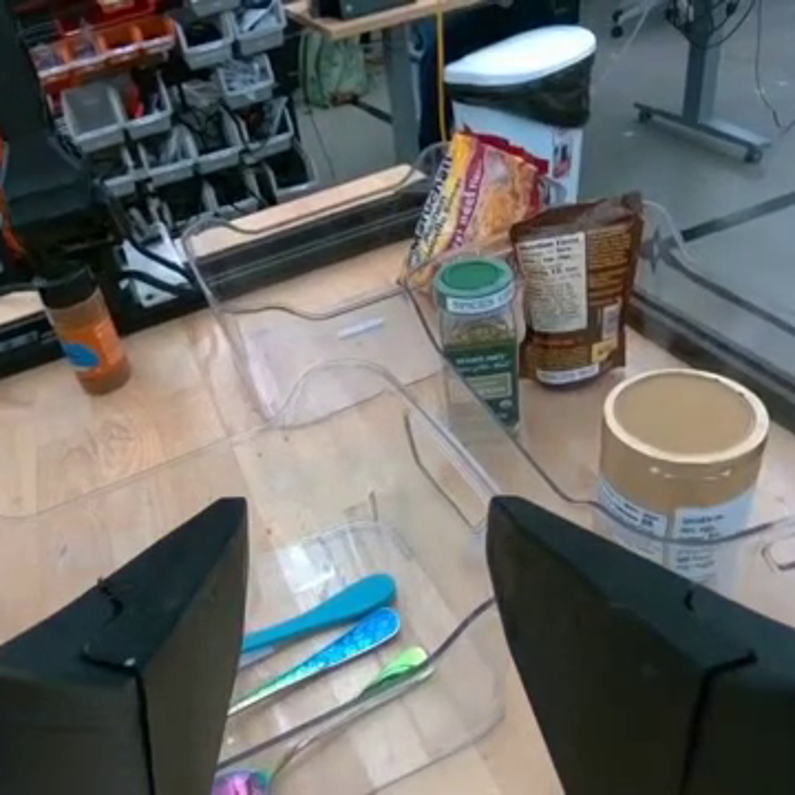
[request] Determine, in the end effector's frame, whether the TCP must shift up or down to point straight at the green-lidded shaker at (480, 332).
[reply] Down.
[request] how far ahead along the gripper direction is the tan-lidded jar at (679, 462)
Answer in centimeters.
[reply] About 14.3cm.
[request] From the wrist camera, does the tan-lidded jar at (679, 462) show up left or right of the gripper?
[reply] Right.
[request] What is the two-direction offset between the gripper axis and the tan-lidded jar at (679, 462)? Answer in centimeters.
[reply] 13.1cm right, then 5.8cm down.
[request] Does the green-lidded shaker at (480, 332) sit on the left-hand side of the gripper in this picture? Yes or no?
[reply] No.
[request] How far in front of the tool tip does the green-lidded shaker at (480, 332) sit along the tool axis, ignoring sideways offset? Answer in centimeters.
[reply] About 29.6cm.
